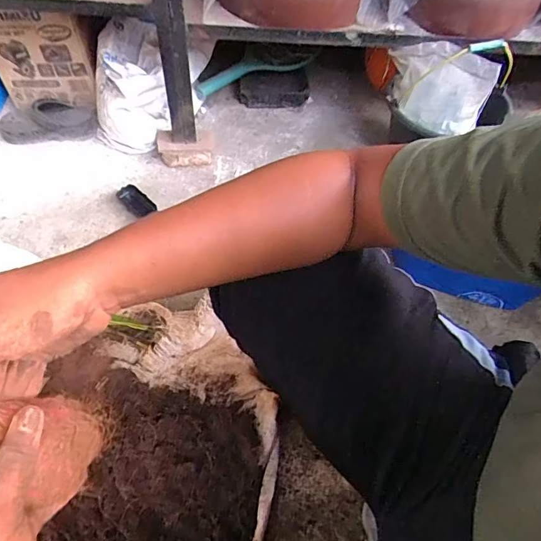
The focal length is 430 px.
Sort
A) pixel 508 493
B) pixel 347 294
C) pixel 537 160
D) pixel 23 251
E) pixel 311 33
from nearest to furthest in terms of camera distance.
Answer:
pixel 537 160, pixel 508 493, pixel 347 294, pixel 311 33, pixel 23 251

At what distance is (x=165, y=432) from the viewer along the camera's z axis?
71.0cm

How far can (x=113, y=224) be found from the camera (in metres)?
0.991

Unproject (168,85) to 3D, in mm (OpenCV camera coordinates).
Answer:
(-222, -405, 948)

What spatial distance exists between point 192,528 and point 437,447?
40.8 centimetres

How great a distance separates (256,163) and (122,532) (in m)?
0.832

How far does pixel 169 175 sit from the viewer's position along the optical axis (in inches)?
41.88

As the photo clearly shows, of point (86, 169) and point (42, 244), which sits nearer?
point (42, 244)

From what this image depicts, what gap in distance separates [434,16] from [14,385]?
3.203ft

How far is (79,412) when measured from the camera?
0.330 m

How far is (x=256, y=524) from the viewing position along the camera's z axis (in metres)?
0.680

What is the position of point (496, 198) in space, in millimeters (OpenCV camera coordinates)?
(151, -48, 289)

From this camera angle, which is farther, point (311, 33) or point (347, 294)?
point (311, 33)

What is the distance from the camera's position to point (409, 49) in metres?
0.888

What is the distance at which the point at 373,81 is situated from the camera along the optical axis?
1131 mm

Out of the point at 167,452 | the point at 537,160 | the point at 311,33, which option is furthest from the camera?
the point at 311,33

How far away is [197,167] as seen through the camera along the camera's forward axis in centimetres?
107.7

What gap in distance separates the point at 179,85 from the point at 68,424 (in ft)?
2.643

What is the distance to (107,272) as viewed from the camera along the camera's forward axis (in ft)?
0.971

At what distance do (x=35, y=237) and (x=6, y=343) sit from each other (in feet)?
2.619

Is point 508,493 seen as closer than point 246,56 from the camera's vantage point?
Yes

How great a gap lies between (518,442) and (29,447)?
1.094 feet

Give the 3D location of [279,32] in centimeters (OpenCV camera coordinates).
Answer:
(1.7, -47.2, 85.9)
